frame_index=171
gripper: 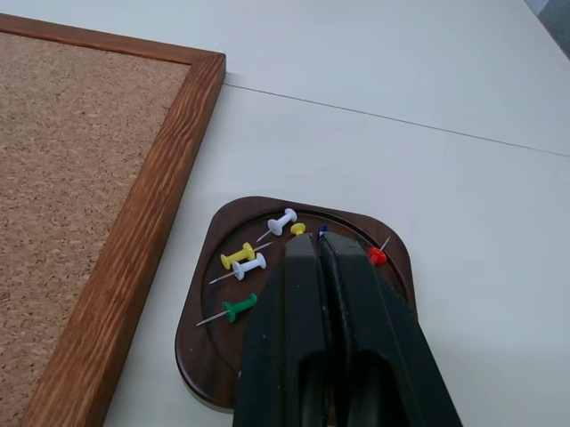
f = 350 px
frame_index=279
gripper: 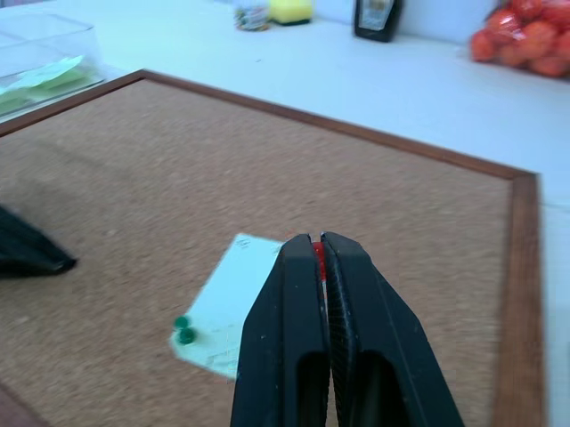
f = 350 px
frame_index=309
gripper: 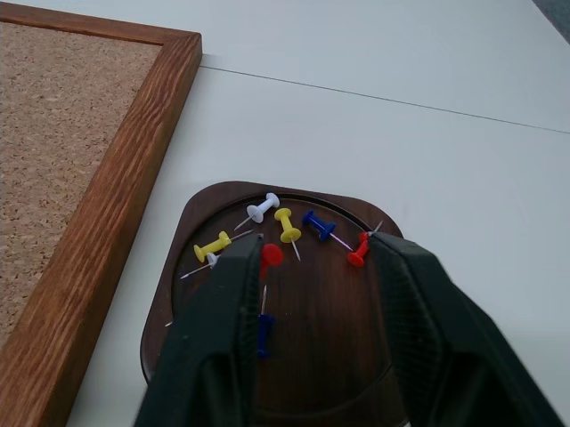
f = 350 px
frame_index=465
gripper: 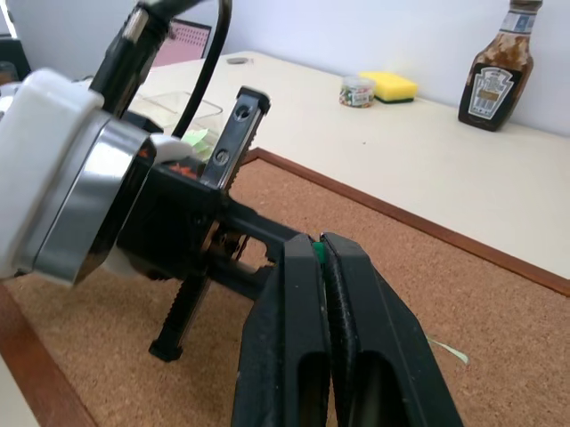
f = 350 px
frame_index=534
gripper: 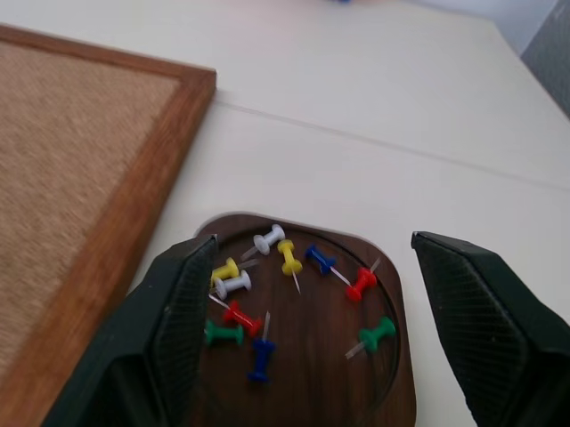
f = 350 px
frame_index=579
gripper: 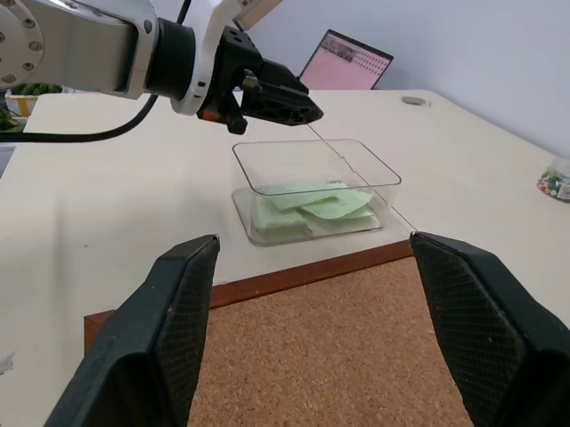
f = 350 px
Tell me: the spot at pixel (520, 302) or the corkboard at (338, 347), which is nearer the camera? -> The spot at pixel (520, 302).
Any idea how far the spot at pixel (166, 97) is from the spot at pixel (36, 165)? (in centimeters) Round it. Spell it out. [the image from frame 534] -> Nine centimetres.
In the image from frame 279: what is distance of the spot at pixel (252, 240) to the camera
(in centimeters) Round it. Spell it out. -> Twenty centimetres.
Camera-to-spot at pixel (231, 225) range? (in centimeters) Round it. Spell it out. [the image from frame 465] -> Fourteen centimetres.
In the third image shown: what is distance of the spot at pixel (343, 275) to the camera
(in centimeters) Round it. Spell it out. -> Fourteen centimetres.
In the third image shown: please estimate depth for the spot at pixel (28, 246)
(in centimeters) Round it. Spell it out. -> Twelve centimetres.
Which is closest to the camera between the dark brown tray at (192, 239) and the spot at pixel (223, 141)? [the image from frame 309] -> The dark brown tray at (192, 239).
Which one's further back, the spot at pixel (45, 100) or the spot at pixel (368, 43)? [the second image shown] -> The spot at pixel (368, 43).
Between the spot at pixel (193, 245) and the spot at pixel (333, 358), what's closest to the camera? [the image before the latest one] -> The spot at pixel (193, 245).
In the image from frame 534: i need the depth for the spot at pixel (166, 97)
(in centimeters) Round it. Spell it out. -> Twenty-two centimetres.
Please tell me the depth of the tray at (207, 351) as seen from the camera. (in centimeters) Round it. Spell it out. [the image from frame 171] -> Twelve centimetres.
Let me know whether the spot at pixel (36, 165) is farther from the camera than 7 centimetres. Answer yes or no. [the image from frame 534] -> Yes.
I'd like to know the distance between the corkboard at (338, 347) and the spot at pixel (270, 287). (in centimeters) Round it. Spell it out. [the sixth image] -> Seven centimetres.
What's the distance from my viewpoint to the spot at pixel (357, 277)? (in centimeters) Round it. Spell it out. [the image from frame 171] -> Seven centimetres.
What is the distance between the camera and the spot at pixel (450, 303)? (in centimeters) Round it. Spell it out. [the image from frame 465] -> Twenty-four centimetres.
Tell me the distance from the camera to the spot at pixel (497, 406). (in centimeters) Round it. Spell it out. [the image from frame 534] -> Six centimetres.
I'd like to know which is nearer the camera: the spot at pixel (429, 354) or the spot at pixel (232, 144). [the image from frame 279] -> The spot at pixel (429, 354).
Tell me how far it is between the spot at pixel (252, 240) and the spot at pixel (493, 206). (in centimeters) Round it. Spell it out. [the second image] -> Sixteen centimetres.
